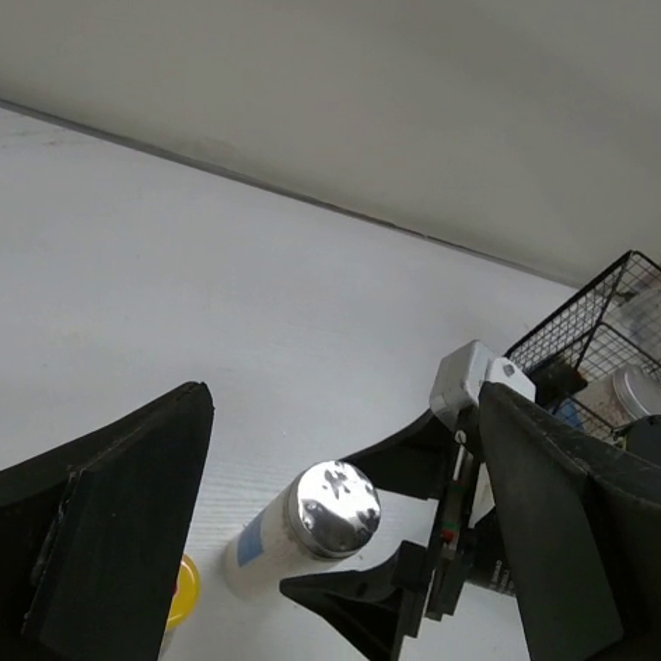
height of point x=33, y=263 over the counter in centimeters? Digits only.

0.0

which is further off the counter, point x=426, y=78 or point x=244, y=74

point x=426, y=78

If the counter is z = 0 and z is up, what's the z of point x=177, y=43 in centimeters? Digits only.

12.5

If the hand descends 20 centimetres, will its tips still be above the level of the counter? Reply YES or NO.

YES

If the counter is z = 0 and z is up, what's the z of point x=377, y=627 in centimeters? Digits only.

15.2

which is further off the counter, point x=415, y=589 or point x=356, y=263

point x=415, y=589

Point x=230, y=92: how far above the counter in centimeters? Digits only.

9.4

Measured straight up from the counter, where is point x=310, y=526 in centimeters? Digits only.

14.5

